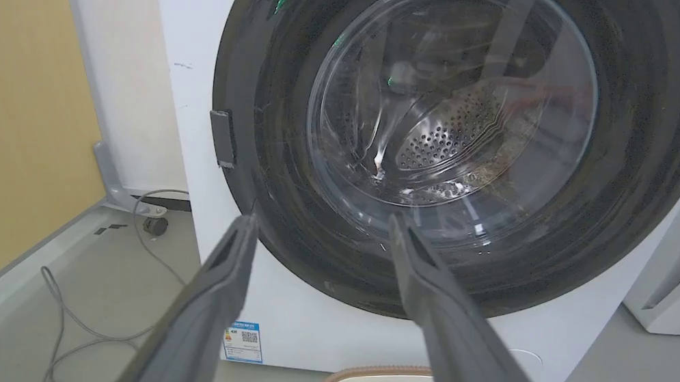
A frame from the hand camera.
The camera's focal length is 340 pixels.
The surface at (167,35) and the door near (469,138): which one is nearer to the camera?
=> the surface at (167,35)
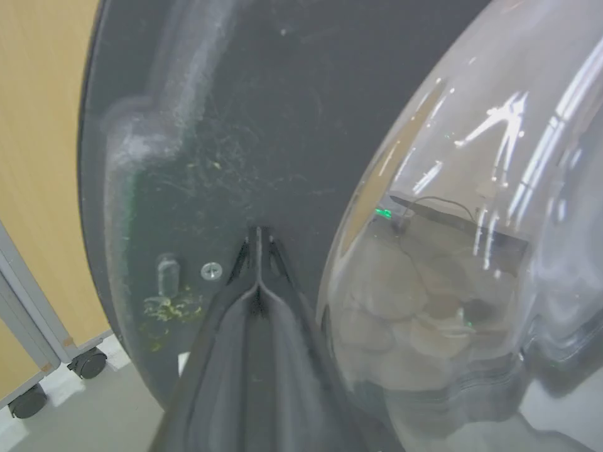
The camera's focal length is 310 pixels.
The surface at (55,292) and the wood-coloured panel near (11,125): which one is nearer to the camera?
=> the wood-coloured panel near (11,125)
